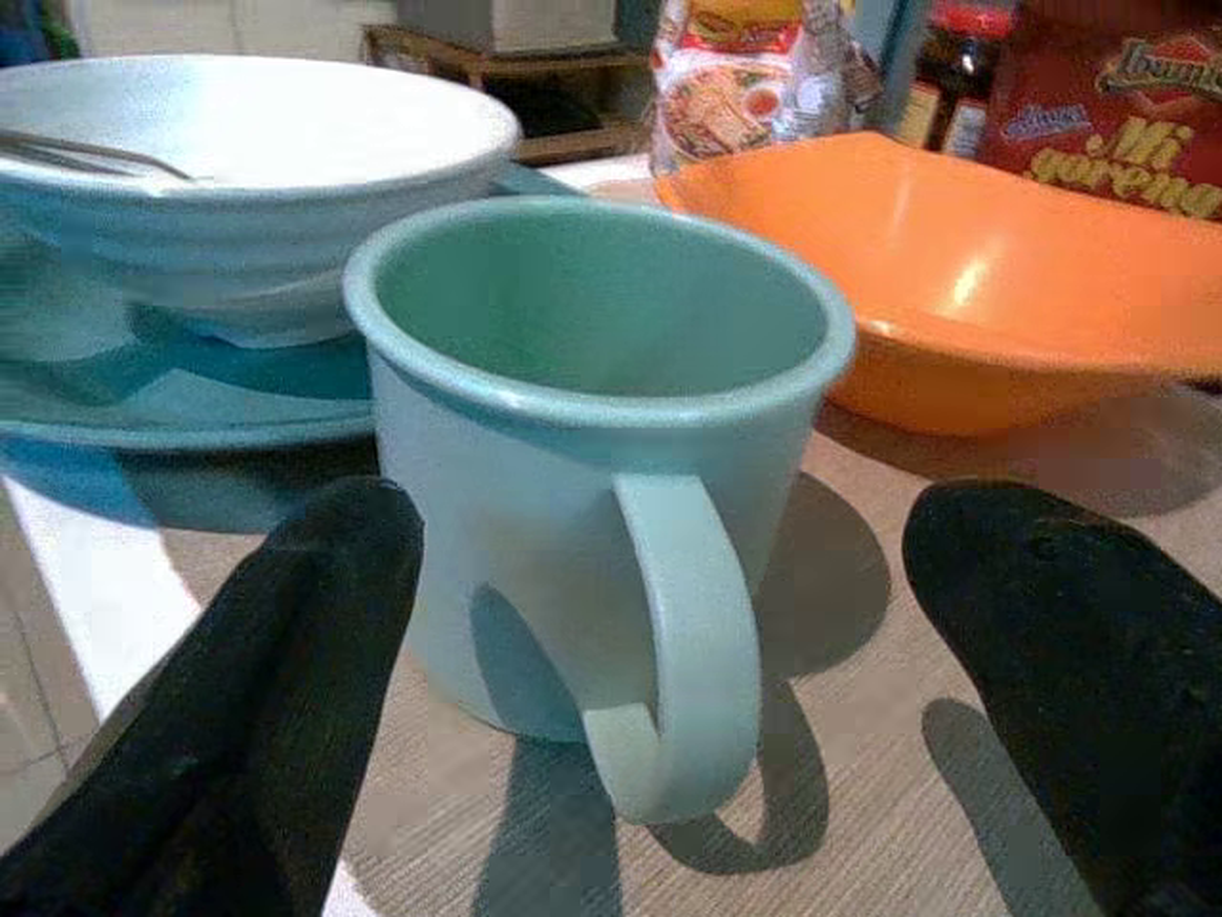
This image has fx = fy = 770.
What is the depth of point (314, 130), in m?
0.29
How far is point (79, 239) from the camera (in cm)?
17.8
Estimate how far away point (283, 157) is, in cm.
28.7
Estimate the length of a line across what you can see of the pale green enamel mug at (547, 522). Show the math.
Physical size ~ 10.5 cm
Edge pixels: (498, 727), (625, 205)
Size in the image = sqrt((625 - 498)**2 + (727 - 205)**2) = 537 px
